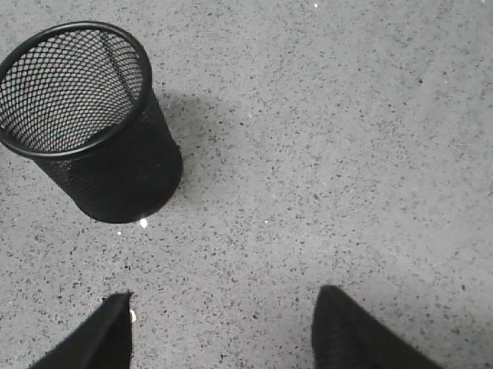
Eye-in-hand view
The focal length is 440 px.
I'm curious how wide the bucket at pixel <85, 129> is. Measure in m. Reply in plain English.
The real-world width of the bucket at pixel <85, 129> is close to 0.083 m.

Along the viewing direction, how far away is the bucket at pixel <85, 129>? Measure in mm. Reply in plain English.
Measured from the camera, the bucket at pixel <85, 129> is 322 mm away.

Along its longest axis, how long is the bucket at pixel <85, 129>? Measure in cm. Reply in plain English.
The physical length of the bucket at pixel <85, 129> comes to roughly 12.6 cm.

